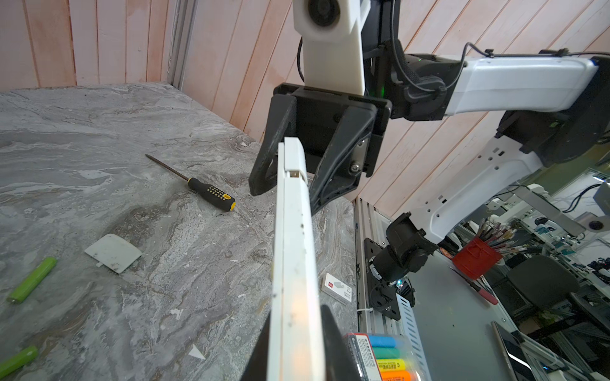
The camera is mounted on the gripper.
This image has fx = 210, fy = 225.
Question: Say the depth of the surface at (x=78, y=277). Report lengths in inches.
Answer: The surface at (x=78, y=277) sits about 9.2 inches away.

Question: Say the depth of the surface at (x=247, y=62). Report lengths in inches.
Answer: The surface at (x=247, y=62) sits about 26.0 inches away.

Question: Say the depth of the surface at (x=218, y=31). Report lengths in inches.
Answer: The surface at (x=218, y=31) sits about 25.1 inches away.

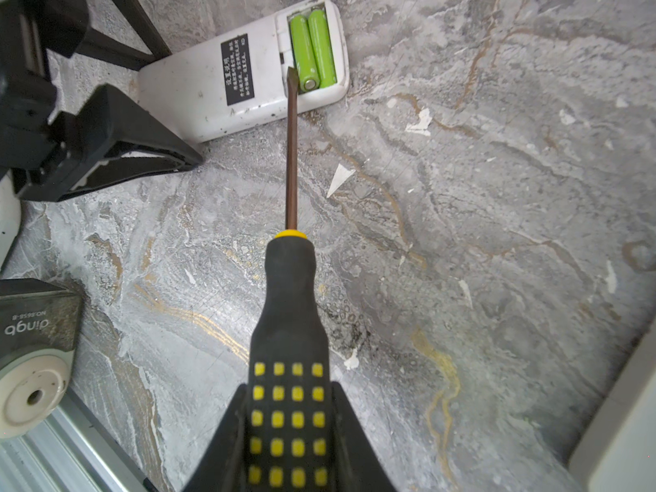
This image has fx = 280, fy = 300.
Question: Say the depth of the surface at (x=440, y=120). Report lengths in inches.
Answer: The surface at (x=440, y=120) sits about 5.9 inches away.

Question: Say the depth of the surface at (x=614, y=93). Report lengths in inches.
Answer: The surface at (x=614, y=93) sits about 5.5 inches away.

Question: Say the depth of the surface at (x=569, y=466). Report lengths in inches.
Answer: The surface at (x=569, y=466) sits about 5.4 inches away.

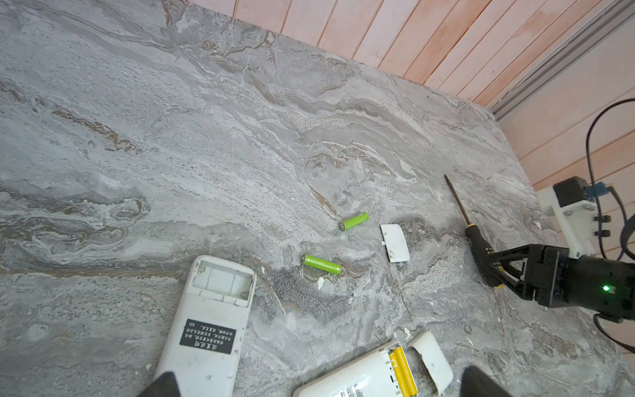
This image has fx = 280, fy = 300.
Question: Say the depth of the surface at (x=141, y=25). Report lengths in inches.
Answer: The surface at (x=141, y=25) sits about 13.5 inches away.

Question: Say the depth of the surface at (x=40, y=97). Report lengths in inches.
Answer: The surface at (x=40, y=97) sits about 10.0 inches away.

Question: Say the depth of the surface at (x=64, y=201). Report lengths in inches.
Answer: The surface at (x=64, y=201) sits about 8.8 inches away.

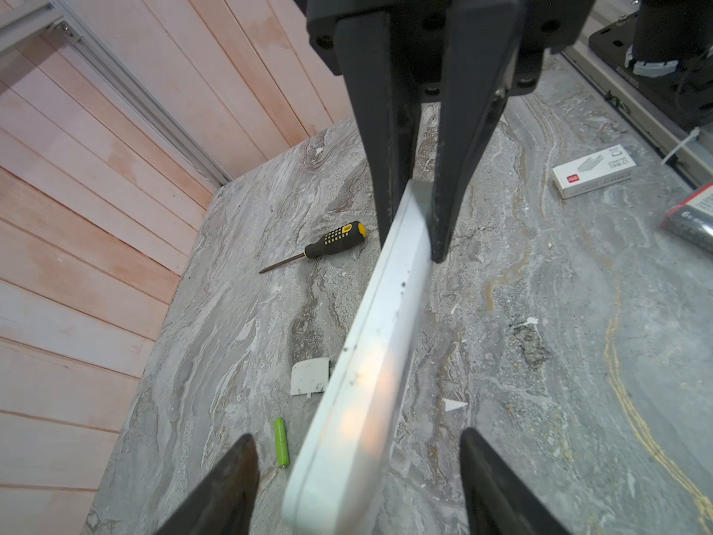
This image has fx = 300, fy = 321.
Question: Say the depth of the surface at (x=460, y=196). Report lengths in inches.
Answer: The surface at (x=460, y=196) sits about 4.4 inches away.

Question: Say the depth of the surface at (x=61, y=149). Report lengths in inches.
Answer: The surface at (x=61, y=149) sits about 20.1 inches away.

Question: Say the depth of the surface at (x=454, y=34). Report lengths in inches.
Answer: The surface at (x=454, y=34) sits about 3.6 inches away.

